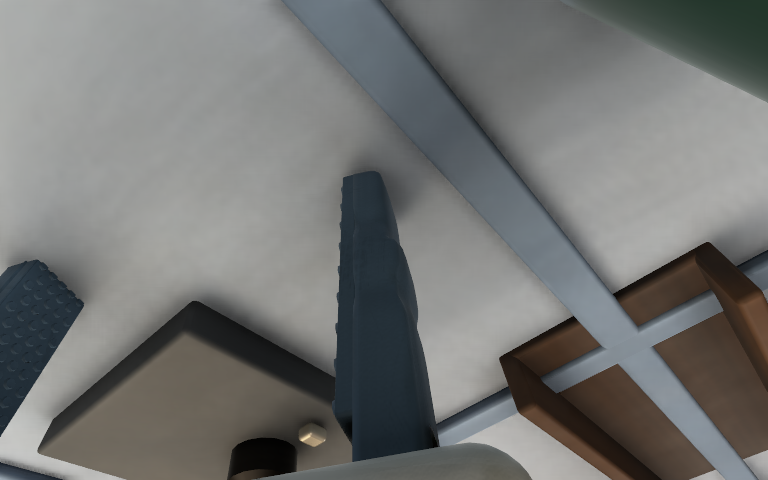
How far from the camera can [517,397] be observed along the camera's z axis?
17.4 cm

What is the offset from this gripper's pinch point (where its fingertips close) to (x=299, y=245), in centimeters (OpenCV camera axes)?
(-1.7, 1.2, 0.7)

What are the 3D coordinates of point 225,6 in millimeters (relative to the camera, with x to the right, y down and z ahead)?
(-35, -52, 100)

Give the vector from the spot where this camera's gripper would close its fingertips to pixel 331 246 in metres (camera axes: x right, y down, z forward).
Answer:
(-0.007, 0.012, 0.008)

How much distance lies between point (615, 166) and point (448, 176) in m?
0.053

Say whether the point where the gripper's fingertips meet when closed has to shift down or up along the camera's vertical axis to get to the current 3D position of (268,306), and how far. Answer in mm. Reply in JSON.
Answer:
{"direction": "down", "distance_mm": 34}

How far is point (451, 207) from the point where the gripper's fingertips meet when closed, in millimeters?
31

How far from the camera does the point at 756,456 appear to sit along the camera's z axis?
0.280 m

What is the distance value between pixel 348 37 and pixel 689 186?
0.118 meters

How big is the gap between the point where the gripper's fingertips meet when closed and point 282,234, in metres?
0.024

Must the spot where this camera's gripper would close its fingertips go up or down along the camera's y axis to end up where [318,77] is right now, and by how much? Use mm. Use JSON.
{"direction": "up", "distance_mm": 30}

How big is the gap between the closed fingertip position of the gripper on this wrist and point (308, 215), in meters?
0.013

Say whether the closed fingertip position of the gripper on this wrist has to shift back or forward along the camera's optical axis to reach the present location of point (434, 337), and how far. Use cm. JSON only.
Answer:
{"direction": "forward", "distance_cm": 4.2}

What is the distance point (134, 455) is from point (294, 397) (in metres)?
0.076

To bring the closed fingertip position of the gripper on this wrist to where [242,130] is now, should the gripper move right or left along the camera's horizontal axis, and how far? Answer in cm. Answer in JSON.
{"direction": "left", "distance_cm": 2.7}

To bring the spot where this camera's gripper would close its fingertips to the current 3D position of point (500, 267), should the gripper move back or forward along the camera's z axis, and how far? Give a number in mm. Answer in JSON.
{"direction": "forward", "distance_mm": 21}

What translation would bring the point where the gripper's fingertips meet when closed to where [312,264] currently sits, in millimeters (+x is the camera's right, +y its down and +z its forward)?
(-14, 18, 12)

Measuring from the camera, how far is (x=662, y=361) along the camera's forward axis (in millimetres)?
194

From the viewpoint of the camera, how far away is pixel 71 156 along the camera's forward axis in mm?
118

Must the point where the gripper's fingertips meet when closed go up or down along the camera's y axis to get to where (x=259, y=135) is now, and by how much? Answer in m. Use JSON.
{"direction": "up", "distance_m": 0.018}
